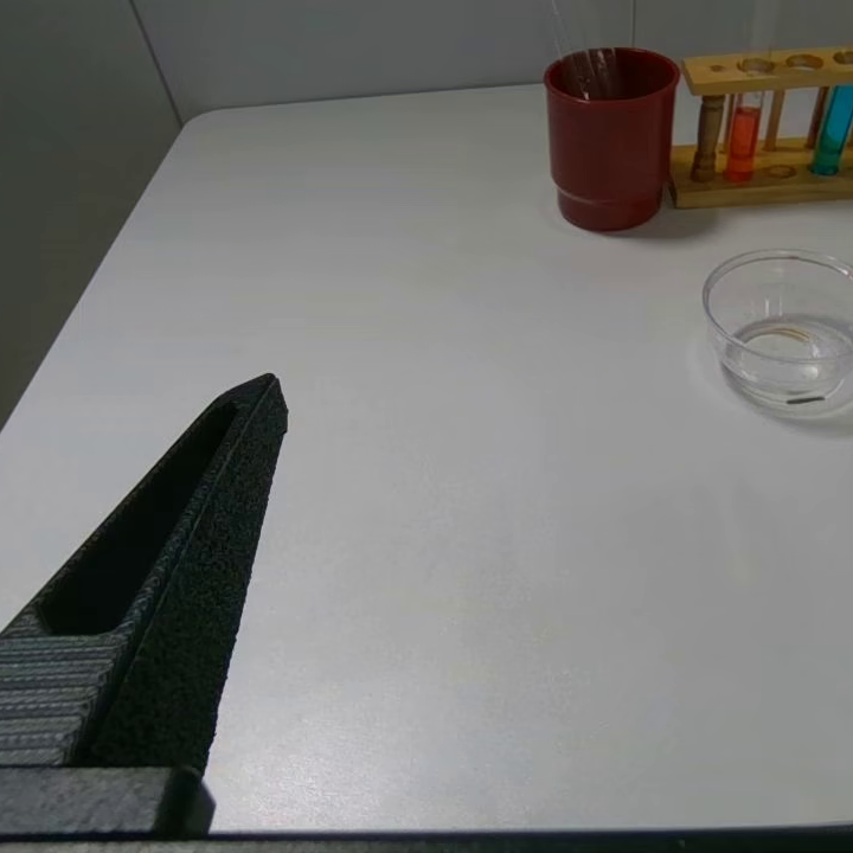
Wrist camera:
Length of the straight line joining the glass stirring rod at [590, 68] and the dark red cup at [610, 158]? Estimated: 6.9 cm.
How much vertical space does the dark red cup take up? Its top is 8.3 cm up.
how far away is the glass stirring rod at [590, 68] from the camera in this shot It's about 47.3 cm away.
